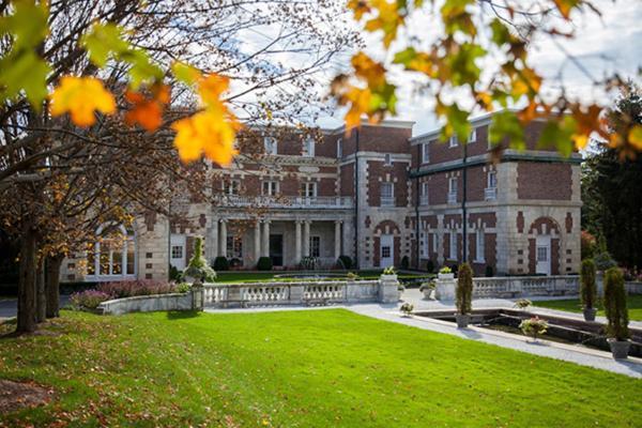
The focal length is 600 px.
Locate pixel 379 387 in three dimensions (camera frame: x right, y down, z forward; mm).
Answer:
(1016, 3028, 10508)

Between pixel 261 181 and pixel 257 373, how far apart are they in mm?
32180

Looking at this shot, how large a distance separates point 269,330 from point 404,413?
25.9ft

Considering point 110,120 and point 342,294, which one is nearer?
point 110,120

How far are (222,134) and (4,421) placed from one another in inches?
232

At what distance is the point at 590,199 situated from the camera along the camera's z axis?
4784 centimetres

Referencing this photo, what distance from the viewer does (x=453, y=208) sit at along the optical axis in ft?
124

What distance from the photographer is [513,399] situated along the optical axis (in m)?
10.0

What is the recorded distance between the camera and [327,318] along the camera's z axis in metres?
19.0

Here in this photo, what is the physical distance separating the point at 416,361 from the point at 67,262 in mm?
17907

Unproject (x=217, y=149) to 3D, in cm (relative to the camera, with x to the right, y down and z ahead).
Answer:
(-35, -22, 206)

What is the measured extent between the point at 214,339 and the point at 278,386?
15.7ft

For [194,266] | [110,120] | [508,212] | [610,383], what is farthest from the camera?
[508,212]

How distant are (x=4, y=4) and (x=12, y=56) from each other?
3.74 m

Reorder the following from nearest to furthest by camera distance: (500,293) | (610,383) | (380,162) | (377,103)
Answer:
(377,103) → (610,383) → (500,293) → (380,162)

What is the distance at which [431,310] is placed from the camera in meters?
20.7

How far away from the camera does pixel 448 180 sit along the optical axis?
3847 cm

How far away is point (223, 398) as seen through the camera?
29.3 feet

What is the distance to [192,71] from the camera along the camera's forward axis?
2.17 meters

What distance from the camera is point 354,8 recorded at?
2.89 metres

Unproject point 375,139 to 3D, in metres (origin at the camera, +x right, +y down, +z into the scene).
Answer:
(3.79, -5.22, 42.31)

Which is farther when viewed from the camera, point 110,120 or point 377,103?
point 110,120

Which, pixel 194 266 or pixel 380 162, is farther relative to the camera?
pixel 380 162
